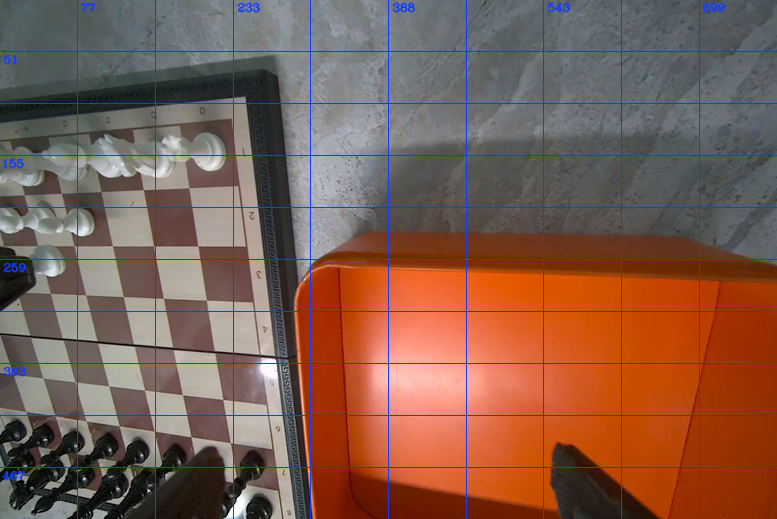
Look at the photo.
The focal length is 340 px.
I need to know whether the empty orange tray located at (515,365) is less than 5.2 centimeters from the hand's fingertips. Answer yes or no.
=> no
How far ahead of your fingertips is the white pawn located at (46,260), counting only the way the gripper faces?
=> 13.6 centimeters
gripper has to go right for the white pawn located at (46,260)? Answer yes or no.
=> no
